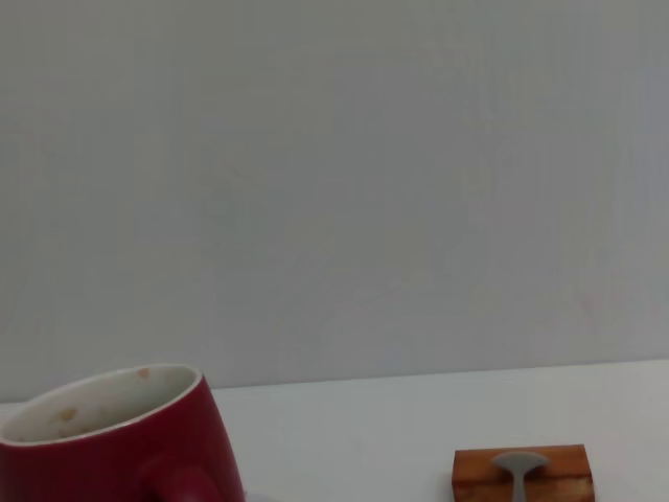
How far away does the red cup near (116, 445) sit from the point where this was shot (millimetres)?
224 millimeters
Say whether the spot at (352, 355) is located less than 800 millimeters from the camera that shot this.
yes
how far between the spot at (464, 255) and the red cup near (116, 445)
Answer in millimetres.
289 millimeters
What's the straight distance from the spot at (151, 127) over to the spot at (202, 253) (millimetres)?
99 millimeters
How far is the spot at (352, 355) away from the spot at (650, 116) (millimetres)?
262 millimeters
